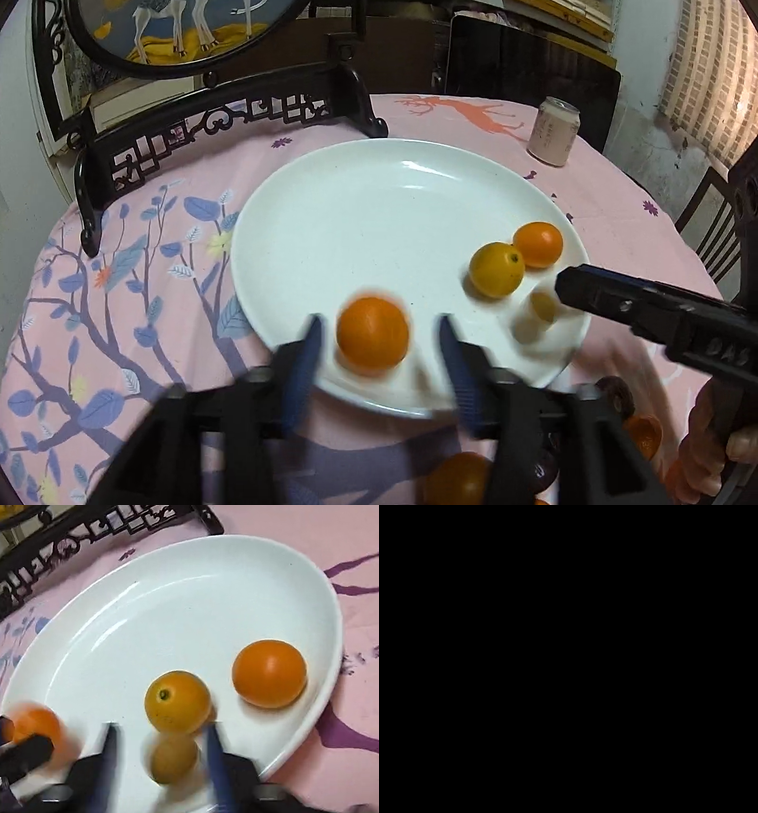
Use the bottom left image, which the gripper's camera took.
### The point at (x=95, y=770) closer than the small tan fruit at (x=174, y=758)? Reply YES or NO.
YES.

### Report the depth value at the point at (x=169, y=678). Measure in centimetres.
Roughly 16.7 centimetres.

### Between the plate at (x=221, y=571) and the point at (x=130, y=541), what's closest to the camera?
The plate at (x=221, y=571).

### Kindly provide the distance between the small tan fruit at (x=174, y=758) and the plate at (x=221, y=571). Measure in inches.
Roughly 6.9 inches.

